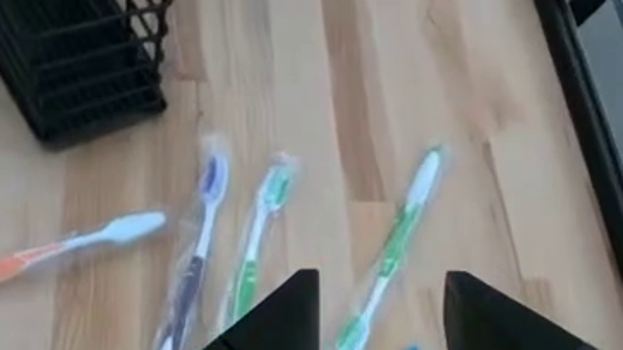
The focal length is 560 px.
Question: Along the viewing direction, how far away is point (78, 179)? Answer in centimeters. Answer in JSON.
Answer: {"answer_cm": 33.0}

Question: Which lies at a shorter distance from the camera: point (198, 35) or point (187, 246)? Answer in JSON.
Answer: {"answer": "point (187, 246)"}

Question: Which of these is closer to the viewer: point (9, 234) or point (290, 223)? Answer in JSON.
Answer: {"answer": "point (9, 234)"}

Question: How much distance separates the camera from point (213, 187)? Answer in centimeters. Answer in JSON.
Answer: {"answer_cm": 34.4}

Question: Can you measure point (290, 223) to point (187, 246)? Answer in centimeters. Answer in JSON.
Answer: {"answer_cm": 6.7}

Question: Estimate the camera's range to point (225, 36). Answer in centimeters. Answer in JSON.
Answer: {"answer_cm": 41.0}

